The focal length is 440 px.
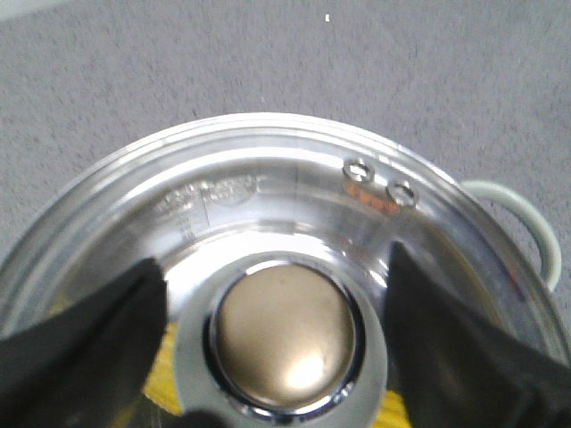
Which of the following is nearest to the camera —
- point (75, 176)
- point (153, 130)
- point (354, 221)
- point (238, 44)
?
point (354, 221)

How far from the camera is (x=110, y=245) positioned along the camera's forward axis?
20.8cm

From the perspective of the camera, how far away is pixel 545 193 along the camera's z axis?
38.5cm

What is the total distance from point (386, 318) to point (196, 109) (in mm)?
335

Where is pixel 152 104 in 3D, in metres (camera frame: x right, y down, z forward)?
(-0.126, -0.084, 0.412)

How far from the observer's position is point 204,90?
0.424m

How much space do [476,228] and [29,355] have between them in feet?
0.626

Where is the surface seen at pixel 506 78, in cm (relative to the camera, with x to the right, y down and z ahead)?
(22.7, -11.9, 45.5)

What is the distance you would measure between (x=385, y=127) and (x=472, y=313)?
343mm

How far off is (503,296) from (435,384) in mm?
131

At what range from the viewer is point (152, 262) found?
0.112 metres

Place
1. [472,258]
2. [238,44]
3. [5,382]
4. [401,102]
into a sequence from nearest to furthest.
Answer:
1. [5,382]
2. [472,258]
3. [401,102]
4. [238,44]

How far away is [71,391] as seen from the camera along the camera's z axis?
76 mm

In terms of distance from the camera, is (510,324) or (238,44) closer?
(510,324)

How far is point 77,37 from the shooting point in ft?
1.479

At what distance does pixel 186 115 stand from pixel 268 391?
1.087 feet

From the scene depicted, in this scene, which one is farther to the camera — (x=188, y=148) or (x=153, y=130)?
(x=153, y=130)

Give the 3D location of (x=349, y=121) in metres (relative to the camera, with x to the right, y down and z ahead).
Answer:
(0.060, -0.069, 0.415)

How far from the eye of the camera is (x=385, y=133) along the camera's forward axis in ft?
1.346

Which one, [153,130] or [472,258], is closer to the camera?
[472,258]

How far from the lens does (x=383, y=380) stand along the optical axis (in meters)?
0.133

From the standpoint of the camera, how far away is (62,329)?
79 mm

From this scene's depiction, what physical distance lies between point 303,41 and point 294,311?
0.396 m
